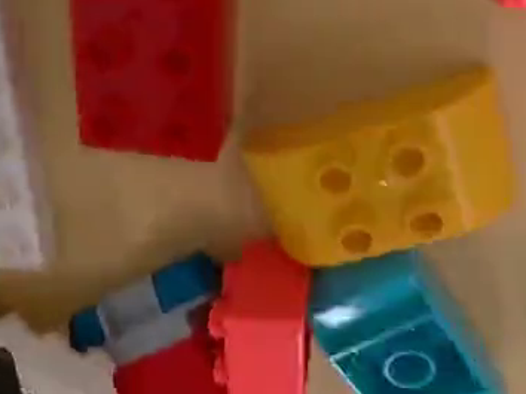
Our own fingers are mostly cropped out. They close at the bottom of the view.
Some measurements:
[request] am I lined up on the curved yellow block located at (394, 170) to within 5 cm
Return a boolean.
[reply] True
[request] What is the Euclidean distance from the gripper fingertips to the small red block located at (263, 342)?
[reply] 5.1 cm.
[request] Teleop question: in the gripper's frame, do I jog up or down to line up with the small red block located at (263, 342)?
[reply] Down.
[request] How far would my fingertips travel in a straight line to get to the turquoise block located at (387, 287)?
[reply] 5.6 cm.
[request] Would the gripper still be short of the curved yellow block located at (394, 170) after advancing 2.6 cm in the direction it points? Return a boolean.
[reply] True
